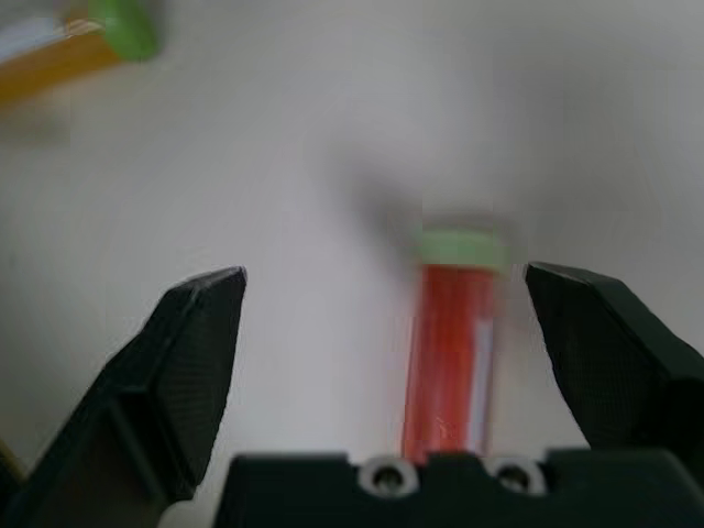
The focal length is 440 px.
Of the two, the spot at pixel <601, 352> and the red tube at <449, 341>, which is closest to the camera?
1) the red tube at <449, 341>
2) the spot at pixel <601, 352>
2

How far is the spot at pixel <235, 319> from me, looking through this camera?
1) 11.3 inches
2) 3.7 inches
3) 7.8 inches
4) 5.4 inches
2

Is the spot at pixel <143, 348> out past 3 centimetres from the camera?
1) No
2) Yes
2

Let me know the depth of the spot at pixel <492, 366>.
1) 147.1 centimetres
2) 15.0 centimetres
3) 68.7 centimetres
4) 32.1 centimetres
2

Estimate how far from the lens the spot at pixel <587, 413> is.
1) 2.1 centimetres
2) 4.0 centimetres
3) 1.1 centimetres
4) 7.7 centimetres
4

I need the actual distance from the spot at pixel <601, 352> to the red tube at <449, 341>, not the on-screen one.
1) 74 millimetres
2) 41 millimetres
1

